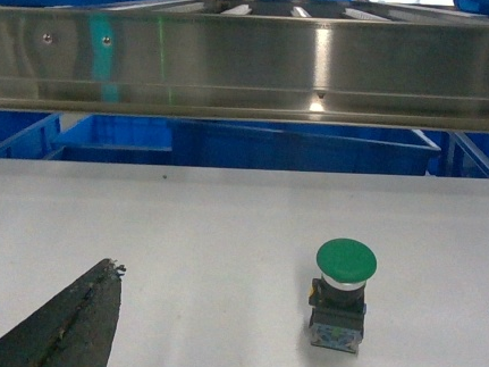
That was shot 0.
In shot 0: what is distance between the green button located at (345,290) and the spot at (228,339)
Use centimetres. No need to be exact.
About 9 cm.
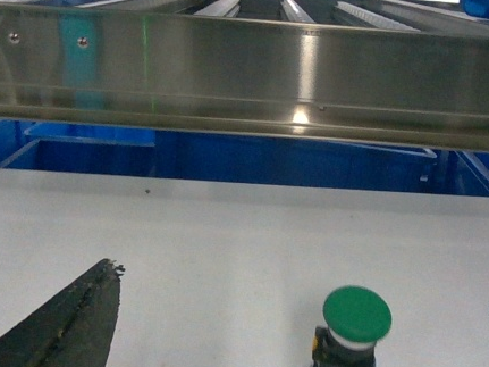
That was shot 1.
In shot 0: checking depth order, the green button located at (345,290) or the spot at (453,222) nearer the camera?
The green button located at (345,290).
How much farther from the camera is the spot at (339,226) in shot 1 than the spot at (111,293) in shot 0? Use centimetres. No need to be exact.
33 cm.
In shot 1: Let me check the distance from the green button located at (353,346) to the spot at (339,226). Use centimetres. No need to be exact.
About 19 cm.
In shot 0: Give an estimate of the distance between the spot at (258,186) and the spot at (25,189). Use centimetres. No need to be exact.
About 25 cm.
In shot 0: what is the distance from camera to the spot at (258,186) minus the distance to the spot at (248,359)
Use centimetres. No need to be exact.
About 19 cm.
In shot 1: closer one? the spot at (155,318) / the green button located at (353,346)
The green button located at (353,346).
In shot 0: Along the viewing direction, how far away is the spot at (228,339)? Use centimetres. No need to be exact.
About 33 cm.
